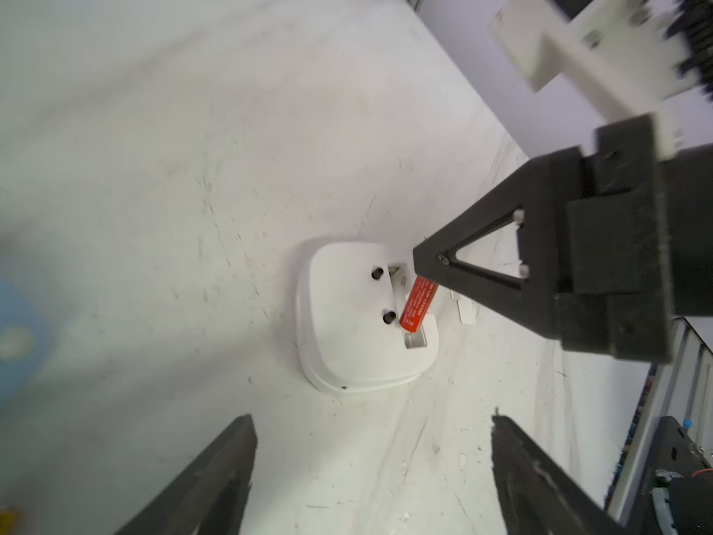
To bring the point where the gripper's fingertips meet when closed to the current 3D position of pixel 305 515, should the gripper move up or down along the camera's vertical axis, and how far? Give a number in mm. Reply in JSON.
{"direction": "down", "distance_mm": 78}

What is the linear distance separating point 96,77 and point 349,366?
27.5cm

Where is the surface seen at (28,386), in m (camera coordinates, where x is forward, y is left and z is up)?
(0.153, 0.154, -0.053)

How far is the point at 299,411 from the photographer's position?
0.19 metres

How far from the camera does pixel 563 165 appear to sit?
102 mm

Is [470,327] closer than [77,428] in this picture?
No

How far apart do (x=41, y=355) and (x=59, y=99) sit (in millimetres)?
168

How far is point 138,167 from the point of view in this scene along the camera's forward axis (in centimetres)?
21.9

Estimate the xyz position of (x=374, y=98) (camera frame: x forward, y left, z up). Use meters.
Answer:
(0.372, -0.023, 0.197)

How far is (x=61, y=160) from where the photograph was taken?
202mm

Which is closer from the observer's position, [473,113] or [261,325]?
[261,325]

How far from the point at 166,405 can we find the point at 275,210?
14.1 centimetres

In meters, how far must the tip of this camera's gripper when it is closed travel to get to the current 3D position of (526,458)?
0.04

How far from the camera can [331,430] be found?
191mm

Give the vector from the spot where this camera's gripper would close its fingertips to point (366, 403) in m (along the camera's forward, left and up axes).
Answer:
(0.110, 0.000, -0.037)

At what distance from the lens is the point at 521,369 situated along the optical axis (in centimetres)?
27.1

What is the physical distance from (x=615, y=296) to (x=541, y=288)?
28 mm

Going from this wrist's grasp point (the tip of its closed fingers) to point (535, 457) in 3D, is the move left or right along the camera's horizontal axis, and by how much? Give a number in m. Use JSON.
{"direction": "right", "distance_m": 0.039}

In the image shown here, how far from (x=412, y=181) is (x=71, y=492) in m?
0.32

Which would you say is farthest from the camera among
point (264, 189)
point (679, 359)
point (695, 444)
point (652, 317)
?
point (679, 359)

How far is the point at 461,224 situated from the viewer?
0.14 meters

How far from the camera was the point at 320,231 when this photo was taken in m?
0.25

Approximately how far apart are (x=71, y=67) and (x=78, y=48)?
2.2cm

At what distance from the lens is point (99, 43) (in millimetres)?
252

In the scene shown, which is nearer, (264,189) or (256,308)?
(256,308)

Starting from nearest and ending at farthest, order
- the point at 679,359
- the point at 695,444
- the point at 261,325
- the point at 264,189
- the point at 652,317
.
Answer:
1. the point at 652,317
2. the point at 261,325
3. the point at 264,189
4. the point at 695,444
5. the point at 679,359

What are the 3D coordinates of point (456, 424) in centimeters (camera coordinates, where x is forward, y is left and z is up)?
(22.3, -7.6, -11.0)
